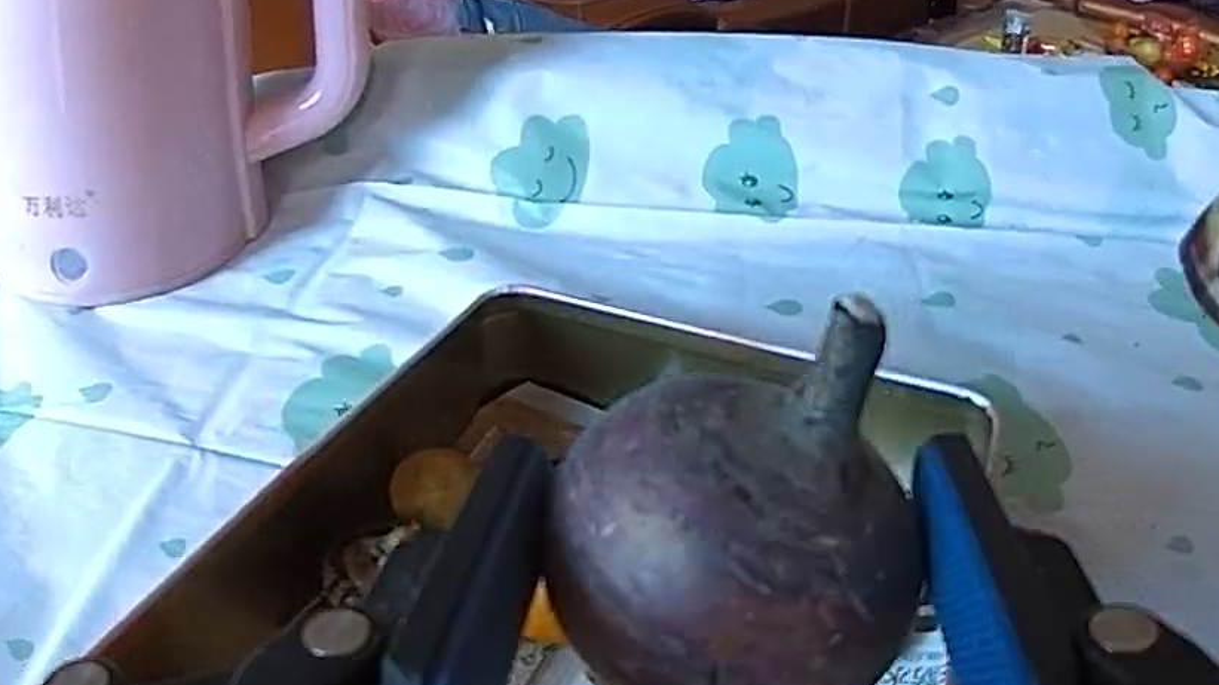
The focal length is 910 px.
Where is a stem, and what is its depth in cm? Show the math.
Location: (844, 372)
Endpoints: (820, 429), (864, 297)
Apparent size = √((864 - 820)² + (429 - 297)²) = 139 px
Real size ≈ 1.6 cm
Depth = focal length × real size / apparent size = 910 × 1.6 / 139 = 10.5 cm
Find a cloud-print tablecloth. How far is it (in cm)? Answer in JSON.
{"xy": [757, 176], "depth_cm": 42.5}
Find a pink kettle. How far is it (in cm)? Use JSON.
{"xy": [126, 27], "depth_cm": 28.7}
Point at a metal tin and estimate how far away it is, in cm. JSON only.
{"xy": [728, 346], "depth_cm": 24.8}
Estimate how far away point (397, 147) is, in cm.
41.6
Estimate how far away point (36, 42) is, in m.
0.27
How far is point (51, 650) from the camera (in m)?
0.16
